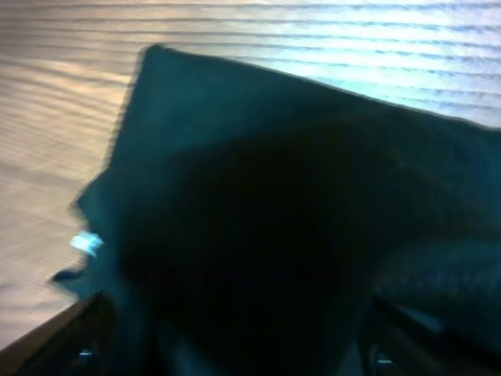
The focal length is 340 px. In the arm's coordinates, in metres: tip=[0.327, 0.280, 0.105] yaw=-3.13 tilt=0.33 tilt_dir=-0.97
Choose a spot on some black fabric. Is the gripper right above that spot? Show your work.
Black fabric: pixel (290, 196)
Where the gripper would land: (267, 223)
Error right in the picture ≈ 0.013 m
Error up in the picture ≈ 0.016 m
Picture right, in the arm's axes = (cos(yaw), sin(yaw)) = (cos(-3.13), sin(-3.13)) = (-1.000, -0.012)
Picture up, in the arm's axes = (-sin(yaw), cos(yaw)) = (0.012, -1.000)
Move = error right * picture right + error up * picture up = 0.013 * (-1.000, -0.012) + 0.016 * (0.012, -1.000) = (-0.013, -0.016) m
Target = tip + move = (0.327, 0.280) + (-0.013, -0.016) = (0.314, 0.264) m
Length of the move = sqrt((-0.013)^2 + (-0.016)^2) = 0.021 m
Lined up (within 0.02 m)? 0.021 >= 0.02, so no
